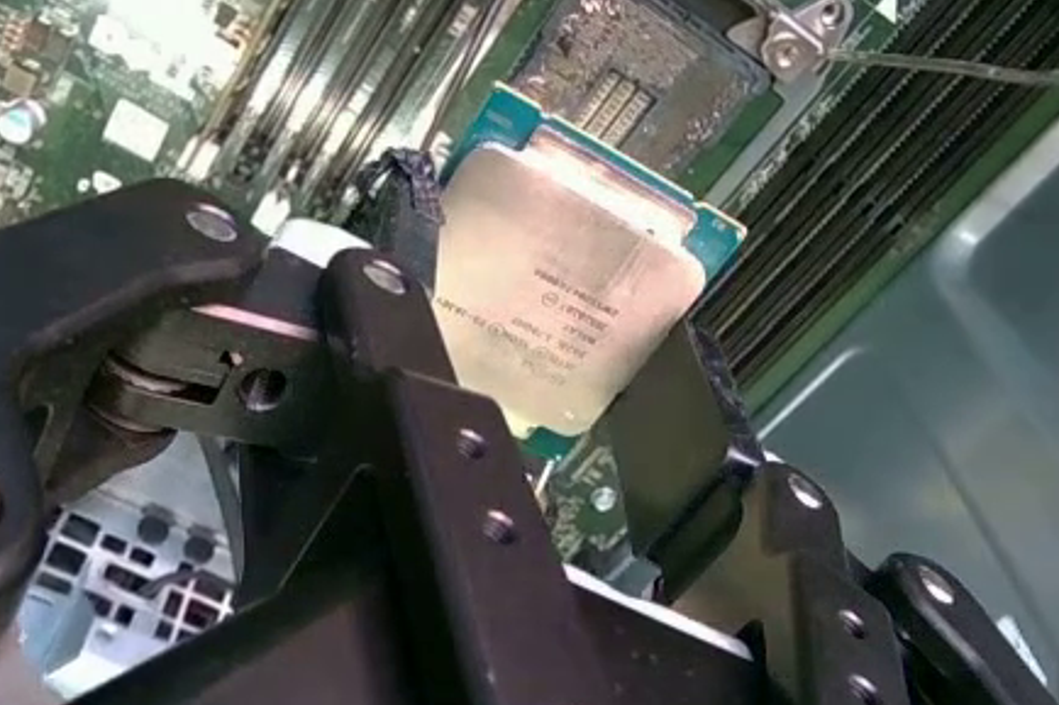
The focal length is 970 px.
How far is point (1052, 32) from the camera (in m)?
0.220
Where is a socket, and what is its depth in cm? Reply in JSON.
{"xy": [650, 54], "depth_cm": 22.5}
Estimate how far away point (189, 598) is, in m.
0.318
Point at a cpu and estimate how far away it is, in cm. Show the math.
Position in the image: (577, 281)
Edges: (443, 211), (660, 342)
Size in the image = sqrt((660 - 443)**2 + (342 - 211)**2) = 253 px
Physical size ~ 4.1 cm
Depth = focal length * physical size / size in the image = 970 * 4.1 / 253 = 15.7 cm
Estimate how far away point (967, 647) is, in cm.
10.6
